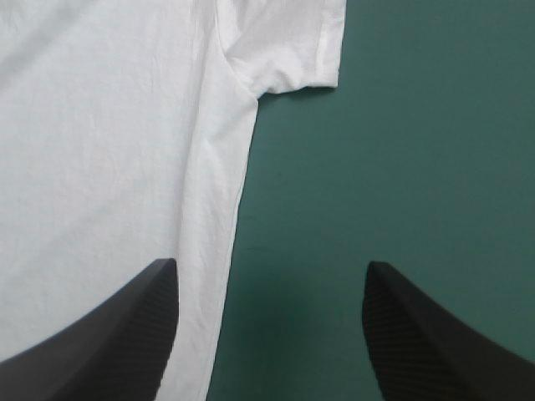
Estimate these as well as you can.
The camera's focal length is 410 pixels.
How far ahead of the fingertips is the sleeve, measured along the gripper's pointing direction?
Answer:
The sleeve: 23.4 centimetres.
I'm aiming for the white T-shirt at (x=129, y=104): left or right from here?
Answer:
Left for the white T-shirt.
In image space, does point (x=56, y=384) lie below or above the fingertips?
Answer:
In the frame, point (x=56, y=384) is below the fingertips.
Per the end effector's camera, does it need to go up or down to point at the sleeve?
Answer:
Up, toward the sleeve.
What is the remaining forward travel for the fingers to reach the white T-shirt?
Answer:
The white T-shirt is 20.1 centimetres ahead.
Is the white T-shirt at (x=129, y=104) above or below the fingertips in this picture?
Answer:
The white T-shirt at (x=129, y=104) appears above the fingertips in the picture.
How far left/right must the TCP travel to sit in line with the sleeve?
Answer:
Around 0.9 centimetres right.
